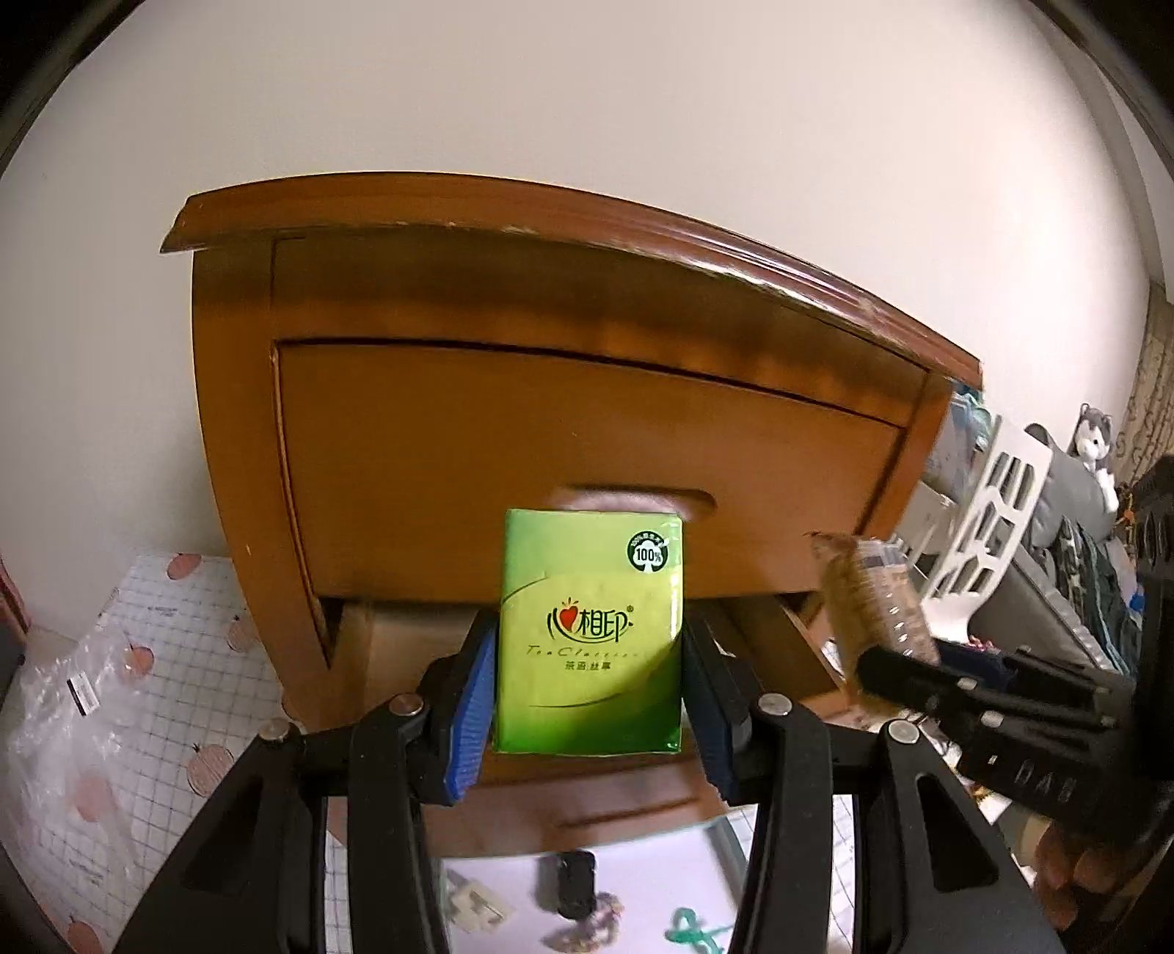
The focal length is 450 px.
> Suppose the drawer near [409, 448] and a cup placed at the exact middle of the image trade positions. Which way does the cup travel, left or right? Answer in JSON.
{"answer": "left"}
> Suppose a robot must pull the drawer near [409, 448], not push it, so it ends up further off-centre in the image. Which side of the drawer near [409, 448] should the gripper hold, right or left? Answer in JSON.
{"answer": "left"}
